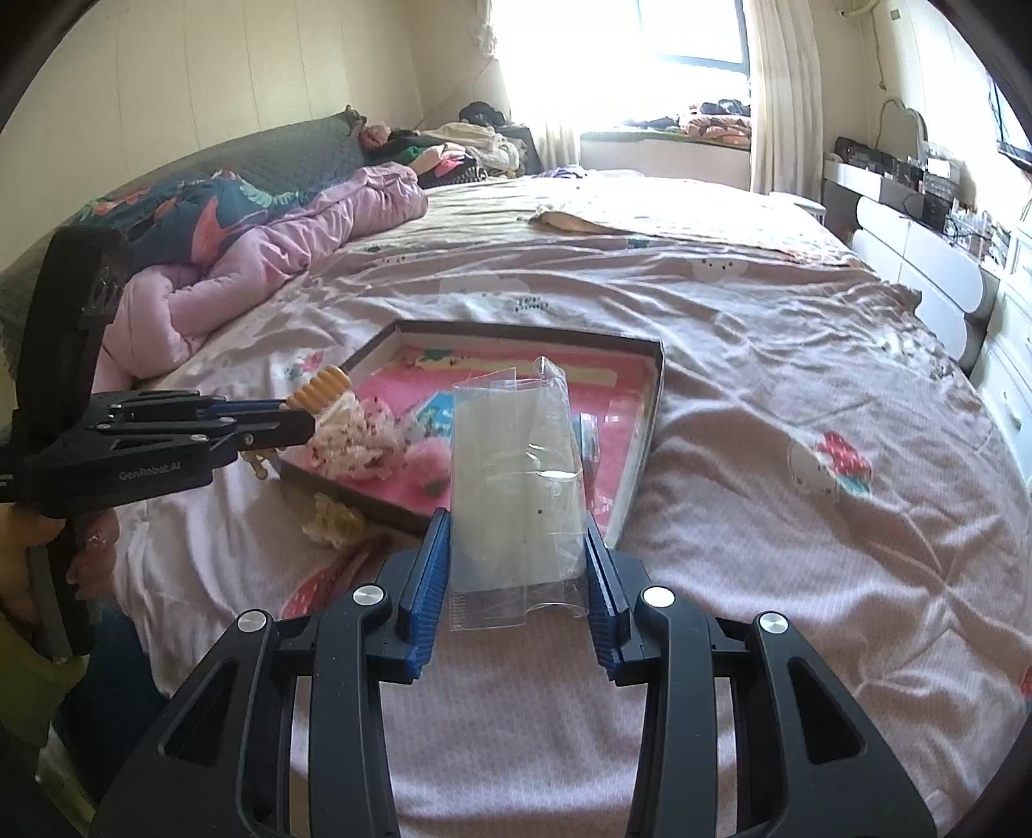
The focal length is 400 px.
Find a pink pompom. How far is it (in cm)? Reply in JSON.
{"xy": [427, 461], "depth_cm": 27.4}
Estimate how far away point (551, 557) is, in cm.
9.7
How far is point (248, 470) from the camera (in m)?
0.324
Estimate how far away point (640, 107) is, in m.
2.025
